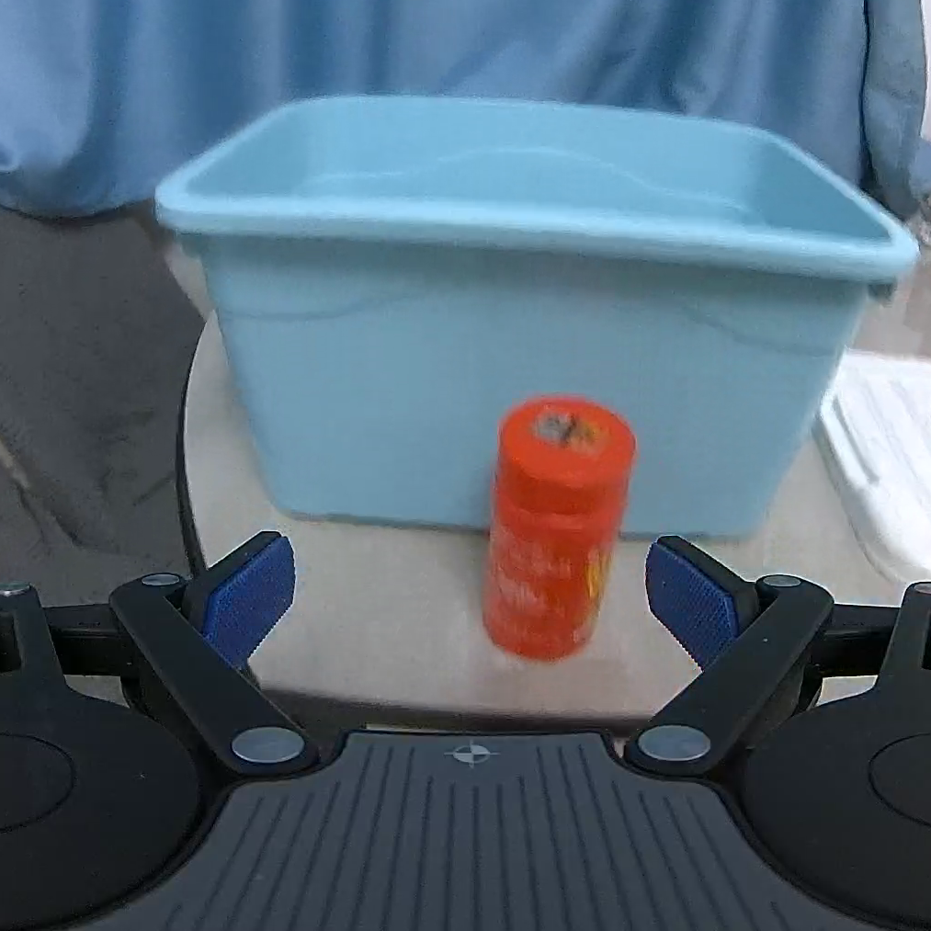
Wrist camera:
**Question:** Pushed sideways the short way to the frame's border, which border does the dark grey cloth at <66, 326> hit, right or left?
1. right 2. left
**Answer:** 2.

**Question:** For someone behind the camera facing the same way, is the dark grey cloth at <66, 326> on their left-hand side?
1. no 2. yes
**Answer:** 2.

